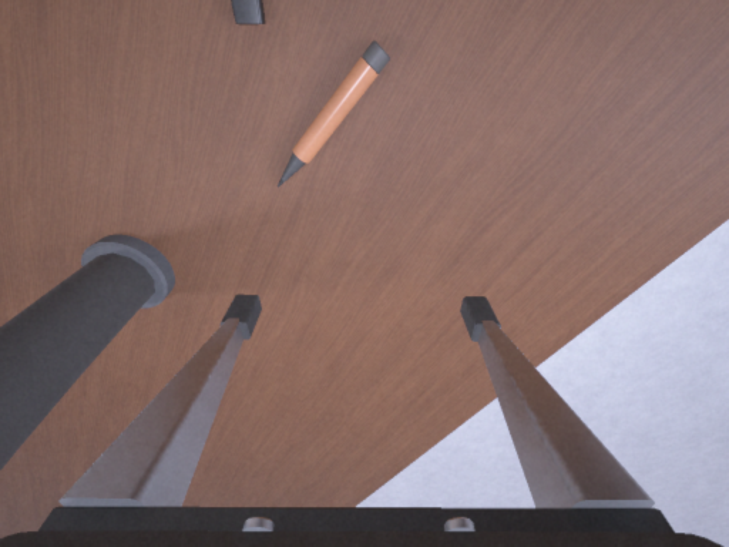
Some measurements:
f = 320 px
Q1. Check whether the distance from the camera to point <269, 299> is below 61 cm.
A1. yes

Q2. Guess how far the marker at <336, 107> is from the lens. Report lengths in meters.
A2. about 0.257 m

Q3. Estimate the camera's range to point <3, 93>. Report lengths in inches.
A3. about 10.8 in

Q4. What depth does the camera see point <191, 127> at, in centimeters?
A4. about 28.5 cm

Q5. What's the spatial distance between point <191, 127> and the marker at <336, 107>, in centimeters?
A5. about 13.4 cm

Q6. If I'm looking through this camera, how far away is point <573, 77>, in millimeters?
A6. about 257 mm

